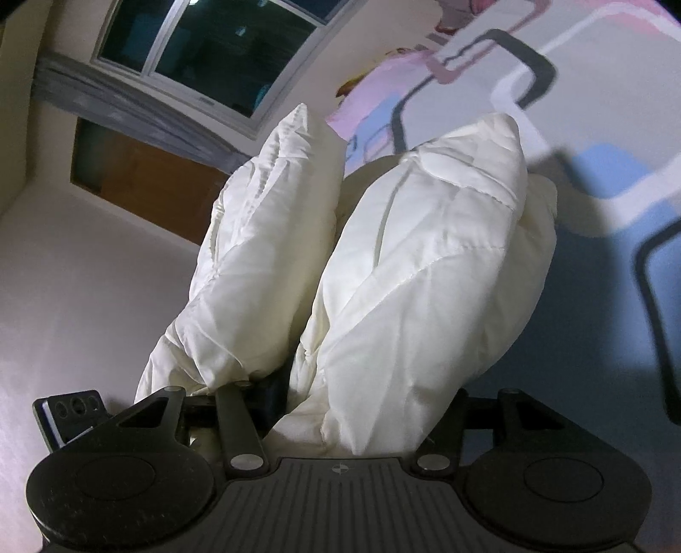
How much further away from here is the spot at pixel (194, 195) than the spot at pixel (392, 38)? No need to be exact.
Around 0.9 m deeper.
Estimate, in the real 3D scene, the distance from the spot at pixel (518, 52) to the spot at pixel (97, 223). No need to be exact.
Looks like 3.2 m.
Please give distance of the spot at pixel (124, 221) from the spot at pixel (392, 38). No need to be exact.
Close to 2.7 m.
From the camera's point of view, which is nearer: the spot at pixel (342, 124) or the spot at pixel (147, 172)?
the spot at pixel (342, 124)
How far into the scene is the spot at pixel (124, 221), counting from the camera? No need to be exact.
It's roughly 2.5 m from the lens.
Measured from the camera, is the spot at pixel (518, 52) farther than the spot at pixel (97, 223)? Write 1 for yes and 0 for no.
0
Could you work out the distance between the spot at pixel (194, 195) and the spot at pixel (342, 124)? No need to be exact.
Best guess: 2.0 m.
